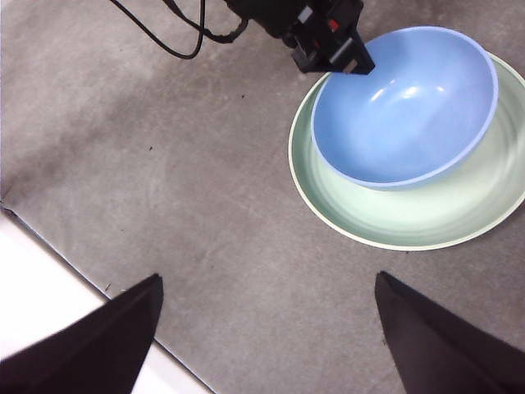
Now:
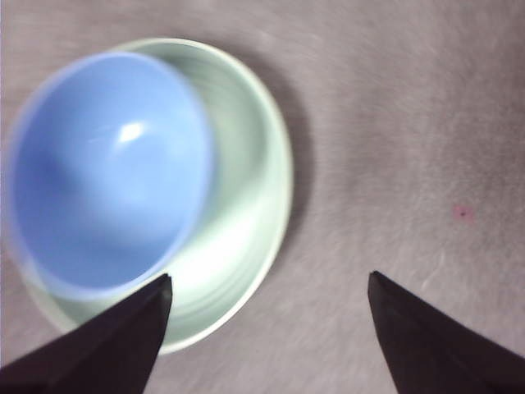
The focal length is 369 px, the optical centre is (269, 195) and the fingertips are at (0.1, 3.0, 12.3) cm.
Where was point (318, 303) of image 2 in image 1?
[508, 276]
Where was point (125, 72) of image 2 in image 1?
[446, 48]
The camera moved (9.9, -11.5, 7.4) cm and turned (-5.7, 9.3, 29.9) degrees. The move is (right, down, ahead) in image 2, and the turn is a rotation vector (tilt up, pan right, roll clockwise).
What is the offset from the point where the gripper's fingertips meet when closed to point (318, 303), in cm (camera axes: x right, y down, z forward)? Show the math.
Match in image 1: (508, 276)
Lens distortion: small
Without the rotation = (508, 276) rotated by (5.7, -9.3, -29.9) degrees = (431, 131)
Parallax in y = 131 - 303 = -172 px
Pixels from centre = 131 - 195 = -64 px
Depth = (focal length · move down - pixels from centre · move ahead) / parallax = (369 · (-11.5) - (-64) · 7.4) / (-172) = (-4243.5 - (-473.6)) / (-172) = -3769.9 / (-172) = 21.9 cm
Right of the camera = (x - centre x) · depth / focal length = (318 - 269) · 21.9 / 369 = 2.9 cm
Down from the camera = (y - centre y) · depth / focal length = (303 - 195) · 21.9 / 369 = 6.4 cm
Offset = (right, down, depth) - fingertips = (2.9, 6.4, 21.9) - (0.1, 3.0, 12.3) = (2.8, 3.4, 9.6) cm
Would closing now pinch that exact spot? no
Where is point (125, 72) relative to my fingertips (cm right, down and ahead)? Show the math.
Match in image 1: (446, 48)
Lens distortion: small
Without the rotation = (446, 48) rotated by (5.7, -9.3, -29.9) degrees = (283, -43)
Parallax in x = 283 - 125 = 158 px
Pixels from centre = 283 - 269 = 14 px
Depth = (focal length · move right - pixels from centre · move ahead) / parallax = (369 · 9.9 - 14 · 7.4) / 158 = (3653.1 - 103.6) / 158 = 3549.5 / 158 = 22.5 cm
Right of the camera = (x - centre x) · depth / focal length = (125 - 269) · 22.5 / 369 = -8.8 cm
Down from the camera = (y - centre y) · depth / focal length = (72 - 195) · 22.5 / 369 = -7.5 cm
Offset = (right, down, depth) - fingertips = (-8.8, -7.5, 22.5) - (0.1, 3.0, 12.3) = (-8.9, -10.5, 10.2) cm
Would closing now pinch that exact spot? no
